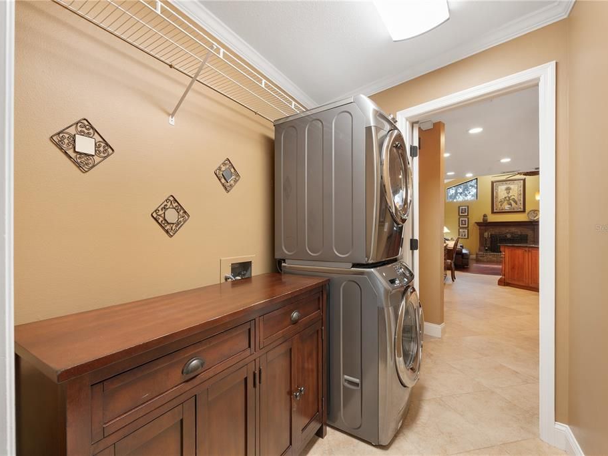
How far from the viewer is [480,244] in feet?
37.2

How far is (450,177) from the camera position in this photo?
7.86 metres

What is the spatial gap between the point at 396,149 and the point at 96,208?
164 cm

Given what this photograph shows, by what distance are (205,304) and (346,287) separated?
83 cm

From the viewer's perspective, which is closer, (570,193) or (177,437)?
(177,437)

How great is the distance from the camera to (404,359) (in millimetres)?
1666

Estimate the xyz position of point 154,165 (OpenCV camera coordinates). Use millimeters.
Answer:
(-731, -305, 1303)

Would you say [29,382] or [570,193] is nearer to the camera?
[29,382]

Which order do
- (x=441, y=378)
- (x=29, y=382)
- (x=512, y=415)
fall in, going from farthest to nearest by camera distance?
1. (x=441, y=378)
2. (x=512, y=415)
3. (x=29, y=382)

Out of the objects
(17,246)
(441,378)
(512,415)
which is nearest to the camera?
(17,246)

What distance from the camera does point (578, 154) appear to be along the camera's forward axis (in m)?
1.50

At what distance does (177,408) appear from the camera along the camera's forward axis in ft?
2.70

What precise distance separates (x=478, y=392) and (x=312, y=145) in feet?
7.35

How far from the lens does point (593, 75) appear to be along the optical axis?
135 centimetres

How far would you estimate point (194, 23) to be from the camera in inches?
60.1

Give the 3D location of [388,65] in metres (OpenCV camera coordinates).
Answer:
(0.65, -1.26, 2.17)

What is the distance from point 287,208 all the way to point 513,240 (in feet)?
39.0

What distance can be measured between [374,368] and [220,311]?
0.99 m

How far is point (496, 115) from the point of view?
3.42m

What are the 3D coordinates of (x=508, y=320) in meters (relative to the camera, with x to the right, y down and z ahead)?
(2.78, 1.27, 3.89)

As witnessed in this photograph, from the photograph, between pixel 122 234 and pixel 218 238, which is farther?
pixel 218 238

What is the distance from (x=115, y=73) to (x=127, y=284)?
0.93 m

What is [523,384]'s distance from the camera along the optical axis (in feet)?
7.57
